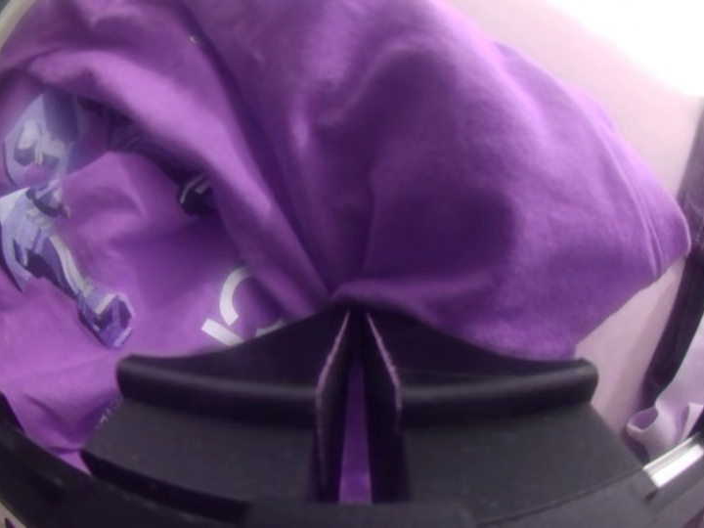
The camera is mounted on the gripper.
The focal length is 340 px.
Tell me the distance from the viewpoint to the surface at <238, 271>. Answer in centimeters. Reply in plain English.
=> In camera coordinates, the surface at <238, 271> has a depth of 11.2cm.
Depth estimate for the surface at <618, 313>, please. Answer in centimeters. Reply in plain English.
=> Along the camera's viewing axis, the surface at <618, 313> is 11.3cm out.
what depth is the surface at <287, 272> at
Answer in centimeters. Reply in plain English.
=> The image puts the surface at <287, 272> at a depth of 10.6cm.
Could you figure out which of the surface at <117, 426> and the surface at <234, 43> is farther away? Reply in plain English.
=> Seen from the camera, of the surface at <117, 426> and the surface at <234, 43> the further one is the surface at <234, 43>.
